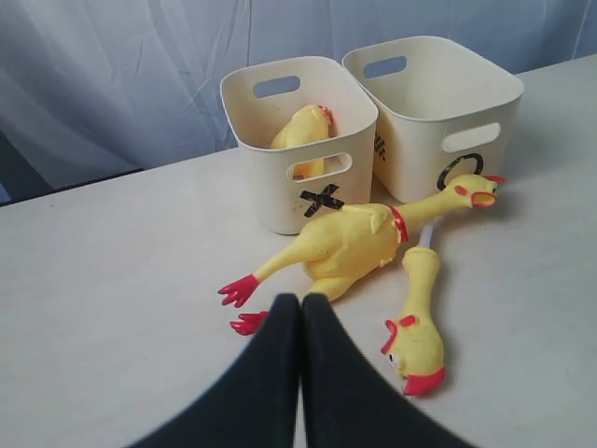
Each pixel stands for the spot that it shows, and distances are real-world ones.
- pixel (486, 415) / pixel (568, 208) distance: 32.3 cm
- depth to pixel (385, 189): 66.9 cm
- proximity winner pixel (486, 415) vs pixel (568, 208): Pixel (486, 415)
- range to pixel (183, 121): 90.6 cm
- 3D distance between pixel (142, 34) and pixel (183, 121): 18.1 cm
- farther item, pixel (142, 34) vs pixel (51, 271): Pixel (142, 34)
- distance camera to pixel (75, 184): 104.1 cm
